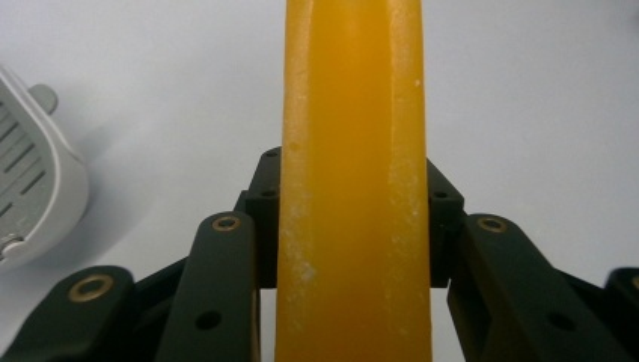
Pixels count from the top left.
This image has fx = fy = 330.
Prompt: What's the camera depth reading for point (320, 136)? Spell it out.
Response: seventy-six millimetres

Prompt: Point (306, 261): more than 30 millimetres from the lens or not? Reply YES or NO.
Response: YES

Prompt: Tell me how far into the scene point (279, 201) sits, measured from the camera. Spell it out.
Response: seventy-six millimetres

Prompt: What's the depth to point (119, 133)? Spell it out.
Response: two hundred twenty millimetres

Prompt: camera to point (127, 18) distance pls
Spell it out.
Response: two hundred forty-six millimetres

